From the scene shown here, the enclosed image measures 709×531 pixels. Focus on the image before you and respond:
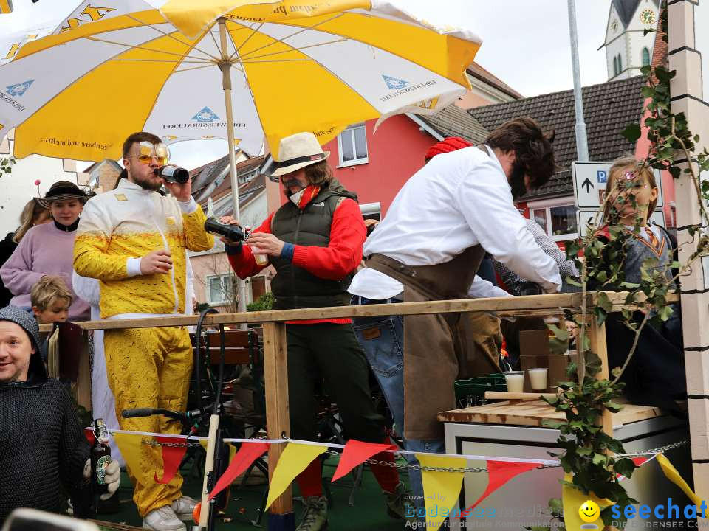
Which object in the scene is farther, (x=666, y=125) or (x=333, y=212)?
(x=333, y=212)

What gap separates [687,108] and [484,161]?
78 centimetres

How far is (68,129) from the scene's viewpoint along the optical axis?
6.06m

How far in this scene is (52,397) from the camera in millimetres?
3699

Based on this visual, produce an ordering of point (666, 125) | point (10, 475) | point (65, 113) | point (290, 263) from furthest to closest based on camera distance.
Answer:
point (65, 113) → point (290, 263) → point (10, 475) → point (666, 125)

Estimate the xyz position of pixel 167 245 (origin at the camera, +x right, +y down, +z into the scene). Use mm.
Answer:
(-988, -107, 4485)

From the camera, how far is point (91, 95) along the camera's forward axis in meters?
6.10

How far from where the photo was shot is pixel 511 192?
3551 millimetres

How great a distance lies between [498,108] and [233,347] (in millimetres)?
27435

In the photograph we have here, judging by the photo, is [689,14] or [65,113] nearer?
[689,14]

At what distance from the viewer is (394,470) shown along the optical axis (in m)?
4.23

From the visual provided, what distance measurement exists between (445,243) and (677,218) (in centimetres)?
87

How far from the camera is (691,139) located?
113 inches

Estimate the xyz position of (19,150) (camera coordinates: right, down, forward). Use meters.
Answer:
(-2.32, -0.80, 5.89)

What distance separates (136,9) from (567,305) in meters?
3.21

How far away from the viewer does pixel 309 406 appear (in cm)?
402

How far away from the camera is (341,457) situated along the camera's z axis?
130 inches

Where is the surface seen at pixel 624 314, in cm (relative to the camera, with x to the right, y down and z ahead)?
(85, 15, 267)

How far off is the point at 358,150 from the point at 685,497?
89.9ft

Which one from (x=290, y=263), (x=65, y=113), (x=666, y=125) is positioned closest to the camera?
(x=666, y=125)

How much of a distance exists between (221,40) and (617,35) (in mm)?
68821

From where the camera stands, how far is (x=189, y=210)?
461cm

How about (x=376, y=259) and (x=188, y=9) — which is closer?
(x=376, y=259)
